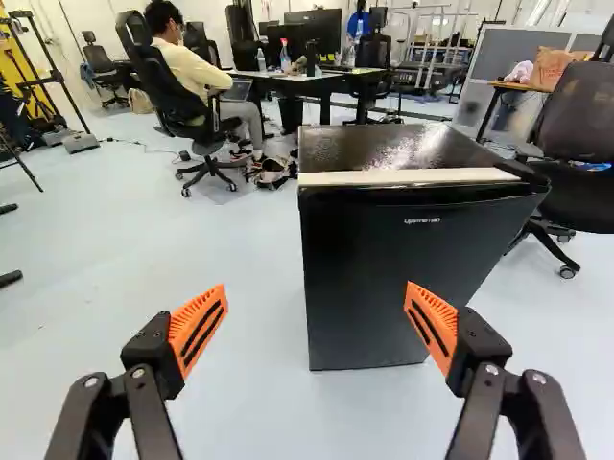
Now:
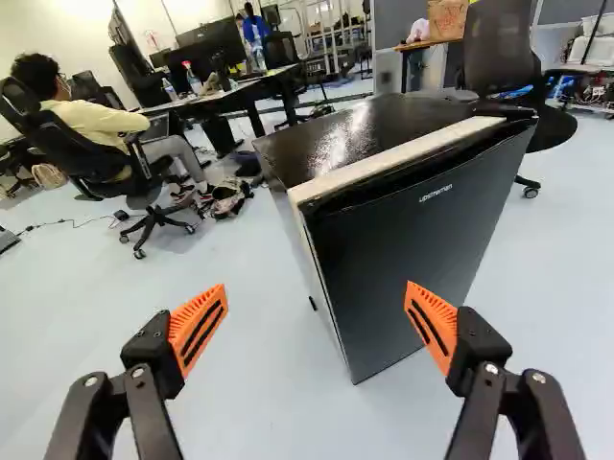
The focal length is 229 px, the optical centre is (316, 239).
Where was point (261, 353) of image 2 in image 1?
[246, 311]
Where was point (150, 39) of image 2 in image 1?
[264, 7]
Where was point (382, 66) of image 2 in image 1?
[470, 96]
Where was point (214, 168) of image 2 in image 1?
[274, 141]
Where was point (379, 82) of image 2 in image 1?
[462, 111]
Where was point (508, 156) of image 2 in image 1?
[511, 214]
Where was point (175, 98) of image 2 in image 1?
[263, 69]
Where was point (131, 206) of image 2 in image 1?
[195, 150]
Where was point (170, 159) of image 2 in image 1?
[239, 121]
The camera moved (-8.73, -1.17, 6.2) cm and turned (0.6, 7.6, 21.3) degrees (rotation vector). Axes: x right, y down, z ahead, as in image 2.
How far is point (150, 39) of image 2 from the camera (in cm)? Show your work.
In image 1: (264, 7)
Lens distortion: too large to triangulate
Depth: about 488.6 cm
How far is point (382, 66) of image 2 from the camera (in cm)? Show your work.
In image 1: (470, 96)
Lens distortion: small
Without the rotation = (470, 96) rotated by (-0.6, -7.6, -21.3) degrees = (373, 70)
Shift in x = 373 - 382 = -9 px, too small to triangulate
Depth: about 301.4 cm
